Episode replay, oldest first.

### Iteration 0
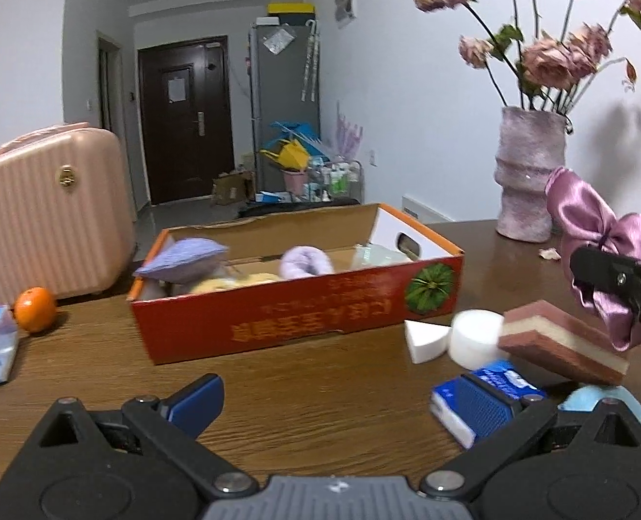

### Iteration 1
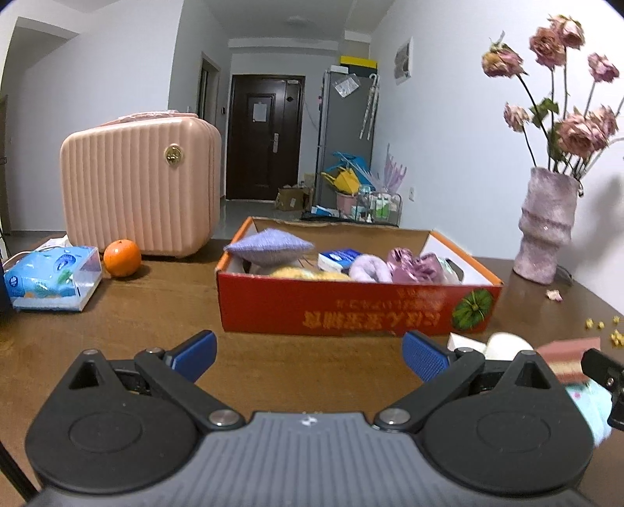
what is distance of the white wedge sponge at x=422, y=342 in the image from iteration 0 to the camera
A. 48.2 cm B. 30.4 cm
B. 30.4 cm
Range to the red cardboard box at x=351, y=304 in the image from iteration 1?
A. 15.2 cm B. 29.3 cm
B. 29.3 cm
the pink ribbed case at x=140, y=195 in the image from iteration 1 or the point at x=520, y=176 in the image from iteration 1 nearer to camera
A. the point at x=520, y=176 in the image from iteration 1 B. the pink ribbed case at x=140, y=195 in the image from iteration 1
B. the pink ribbed case at x=140, y=195 in the image from iteration 1
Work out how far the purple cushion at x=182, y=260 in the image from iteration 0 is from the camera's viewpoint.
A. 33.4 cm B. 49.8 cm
A. 33.4 cm
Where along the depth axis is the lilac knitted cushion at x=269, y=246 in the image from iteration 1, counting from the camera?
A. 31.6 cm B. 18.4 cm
A. 31.6 cm
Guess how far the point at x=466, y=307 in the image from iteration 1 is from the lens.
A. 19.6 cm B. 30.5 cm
B. 30.5 cm
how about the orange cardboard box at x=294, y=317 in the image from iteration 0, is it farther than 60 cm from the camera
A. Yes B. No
B. No
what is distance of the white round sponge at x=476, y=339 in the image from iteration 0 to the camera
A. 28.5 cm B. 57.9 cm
A. 28.5 cm
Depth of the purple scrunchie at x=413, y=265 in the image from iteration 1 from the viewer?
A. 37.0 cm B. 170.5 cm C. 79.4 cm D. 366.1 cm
A. 37.0 cm
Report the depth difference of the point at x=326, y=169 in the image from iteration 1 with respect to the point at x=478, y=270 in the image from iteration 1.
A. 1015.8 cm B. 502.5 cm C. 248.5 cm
C. 248.5 cm
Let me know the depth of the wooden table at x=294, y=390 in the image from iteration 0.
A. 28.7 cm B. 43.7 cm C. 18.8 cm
A. 28.7 cm
